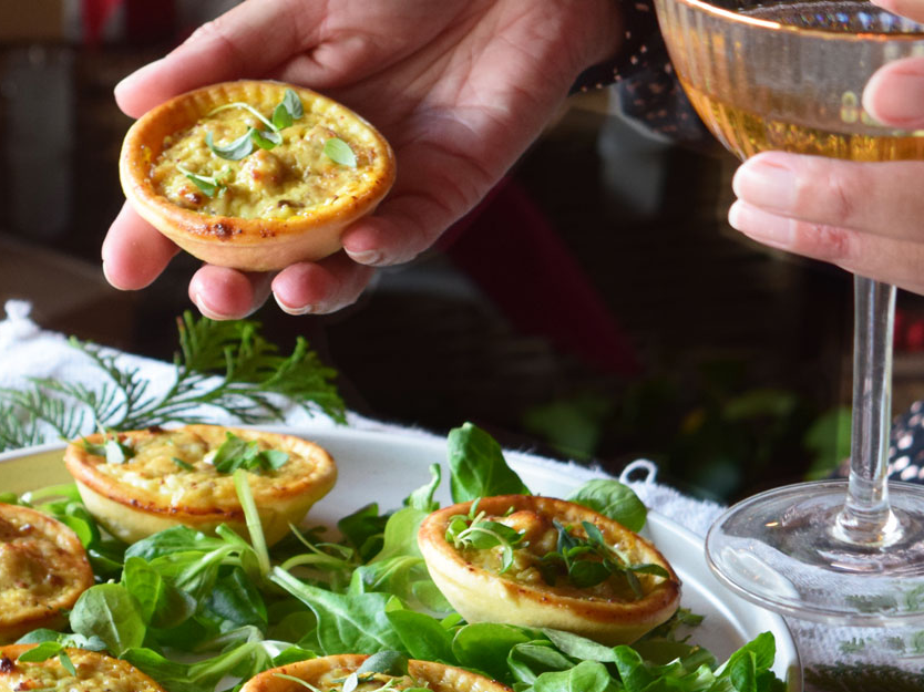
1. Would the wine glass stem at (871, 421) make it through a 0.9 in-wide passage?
yes
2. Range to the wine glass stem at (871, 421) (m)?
Roughly 0.582 m from the viewpoint.
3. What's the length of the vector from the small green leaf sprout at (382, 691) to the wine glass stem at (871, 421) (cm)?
Estimated: 15.7 cm.
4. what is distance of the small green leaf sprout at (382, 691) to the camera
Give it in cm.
It's about 53.6 cm away.
